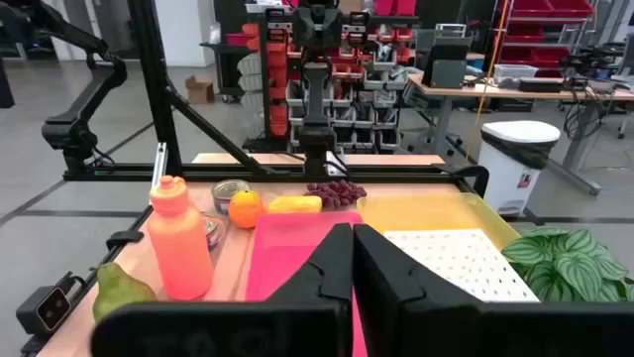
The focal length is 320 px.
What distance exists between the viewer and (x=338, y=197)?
732mm

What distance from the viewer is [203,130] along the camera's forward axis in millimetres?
778

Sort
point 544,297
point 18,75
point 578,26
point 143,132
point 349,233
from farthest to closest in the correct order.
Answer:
point 18,75, point 578,26, point 143,132, point 544,297, point 349,233

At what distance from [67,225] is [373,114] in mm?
2220

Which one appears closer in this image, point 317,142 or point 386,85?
point 317,142

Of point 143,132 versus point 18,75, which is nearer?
point 143,132

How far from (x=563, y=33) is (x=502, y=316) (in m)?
5.223

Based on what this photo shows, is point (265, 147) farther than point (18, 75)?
No

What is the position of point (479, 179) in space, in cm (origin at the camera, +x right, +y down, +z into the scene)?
(43.2, 0.1, 85.4)

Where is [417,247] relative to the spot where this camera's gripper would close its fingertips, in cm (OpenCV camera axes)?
(13.3, 8.0, 35.6)

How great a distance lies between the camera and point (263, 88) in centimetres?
273.7

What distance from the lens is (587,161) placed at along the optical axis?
3.129 meters

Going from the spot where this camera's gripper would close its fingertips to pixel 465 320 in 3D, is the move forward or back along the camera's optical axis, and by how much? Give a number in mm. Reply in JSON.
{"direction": "back", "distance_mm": 72}

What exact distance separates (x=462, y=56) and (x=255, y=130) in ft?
6.004

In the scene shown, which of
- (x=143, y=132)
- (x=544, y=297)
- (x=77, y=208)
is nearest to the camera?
(x=544, y=297)

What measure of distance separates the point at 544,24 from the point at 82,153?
4.968 m

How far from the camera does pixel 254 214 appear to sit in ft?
2.124

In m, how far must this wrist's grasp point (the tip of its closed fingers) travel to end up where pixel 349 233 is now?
0.015

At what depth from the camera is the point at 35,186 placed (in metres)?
2.439

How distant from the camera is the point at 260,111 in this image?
291.4 cm

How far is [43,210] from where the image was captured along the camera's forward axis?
2.180 meters

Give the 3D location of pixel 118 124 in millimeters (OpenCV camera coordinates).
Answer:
(-2266, -621, 3590)

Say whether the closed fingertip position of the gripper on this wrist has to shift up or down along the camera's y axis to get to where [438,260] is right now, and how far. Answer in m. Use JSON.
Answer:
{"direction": "down", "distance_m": 0.101}

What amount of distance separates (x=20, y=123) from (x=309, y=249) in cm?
468.4

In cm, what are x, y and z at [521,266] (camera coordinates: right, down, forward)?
(27.7, 11.8, 43.3)

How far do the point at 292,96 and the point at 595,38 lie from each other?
4.016 meters

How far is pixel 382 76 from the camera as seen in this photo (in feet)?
7.499
